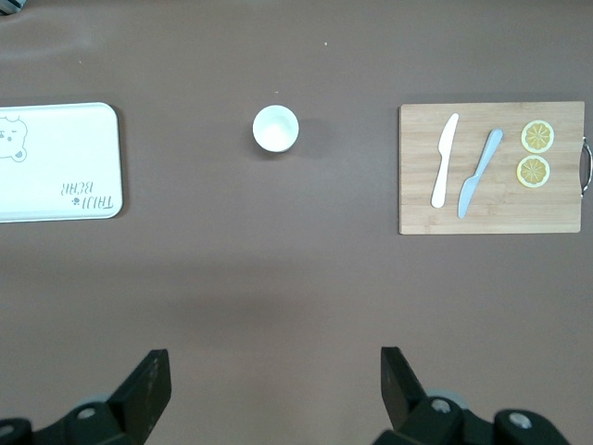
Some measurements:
Is the point at column 135, row 388 set back farther from the camera than the bamboo cutting board @ column 490, row 219?

No

How much distance separates the camera from the grey knife @ column 479, row 172, in cm? Round it.

Approx. 65 cm

What distance is the white knife @ column 445, row 160 from the camera at, in cm? Round it.

Approx. 65 cm

Roughly how far is the bamboo cutting board @ column 490, row 219 from the white knife @ column 445, row 160 in the actual scene, in cm? Round it.

Approx. 14 cm

how far between the point at column 491, row 302 and the grey knife @ column 479, row 172
I need it in cm. Round it.

Approx. 25 cm

Looking at this photo, what's the depth of the point at column 217, row 354, in cm? Round it.

Approx. 70 cm

Along the viewing direction, how far away is the point at column 491, row 302, in cm? Round it.

Approx. 68 cm

how far is the point at column 45, row 325 from the point at column 321, row 42 in real life
I need it in cm. Round it.

Approx. 77 cm

